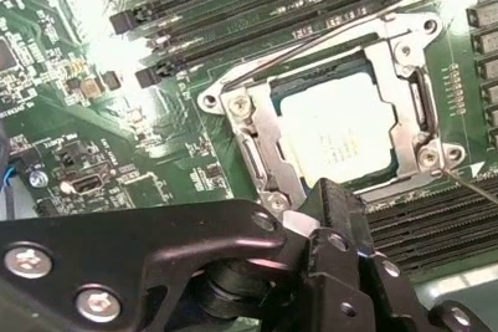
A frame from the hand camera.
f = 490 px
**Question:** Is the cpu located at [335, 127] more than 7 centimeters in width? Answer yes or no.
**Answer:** No

